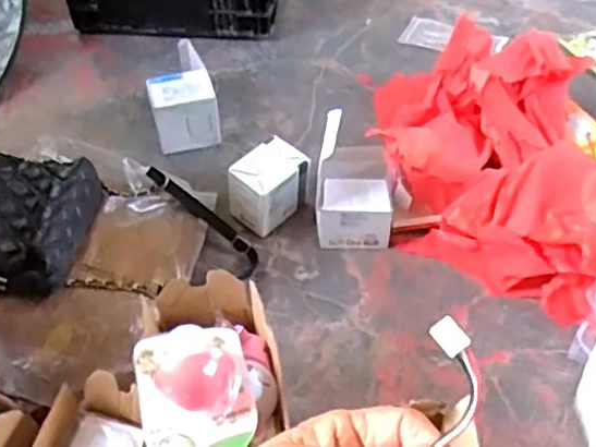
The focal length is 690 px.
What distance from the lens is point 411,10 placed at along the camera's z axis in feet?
4.807

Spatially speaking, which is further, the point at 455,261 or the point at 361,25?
the point at 361,25

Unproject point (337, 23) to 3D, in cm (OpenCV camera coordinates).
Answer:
(8.1, -41.4, 142.3)

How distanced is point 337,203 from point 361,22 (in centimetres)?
61.7

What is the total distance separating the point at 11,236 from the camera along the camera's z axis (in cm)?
83.3

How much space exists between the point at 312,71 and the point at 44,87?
514 mm

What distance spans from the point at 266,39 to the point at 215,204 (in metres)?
0.478

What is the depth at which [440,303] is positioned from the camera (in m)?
0.923

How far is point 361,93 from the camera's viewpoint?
4.117ft

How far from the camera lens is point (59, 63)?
1366 millimetres

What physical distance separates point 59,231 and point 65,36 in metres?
0.802

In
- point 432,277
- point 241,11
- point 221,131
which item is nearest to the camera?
point 432,277

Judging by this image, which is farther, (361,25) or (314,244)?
(361,25)

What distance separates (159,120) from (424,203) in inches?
17.65

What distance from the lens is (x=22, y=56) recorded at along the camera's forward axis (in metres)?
1.377

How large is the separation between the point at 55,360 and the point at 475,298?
0.540 m

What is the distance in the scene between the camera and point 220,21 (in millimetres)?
1385

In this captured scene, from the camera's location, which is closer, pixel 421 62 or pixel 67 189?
pixel 67 189

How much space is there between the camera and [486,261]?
0.935m

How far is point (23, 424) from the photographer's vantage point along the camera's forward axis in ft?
2.217

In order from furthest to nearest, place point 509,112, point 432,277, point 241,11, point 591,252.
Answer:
point 241,11 → point 509,112 → point 432,277 → point 591,252

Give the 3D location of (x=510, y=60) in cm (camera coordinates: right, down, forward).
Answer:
(35.1, -26.9, 114.4)

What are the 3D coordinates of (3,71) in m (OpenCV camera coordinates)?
(-0.573, -0.296, 1.324)
